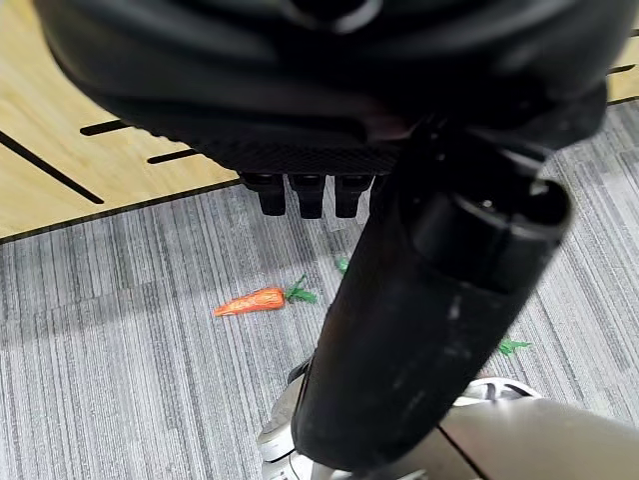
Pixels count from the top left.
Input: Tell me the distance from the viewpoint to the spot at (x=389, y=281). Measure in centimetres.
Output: 6.4 centimetres.
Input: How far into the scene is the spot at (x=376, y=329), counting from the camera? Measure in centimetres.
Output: 6.9 centimetres.
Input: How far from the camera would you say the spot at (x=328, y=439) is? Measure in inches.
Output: 3.6 inches.
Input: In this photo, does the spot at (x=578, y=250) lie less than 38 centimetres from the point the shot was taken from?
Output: No.
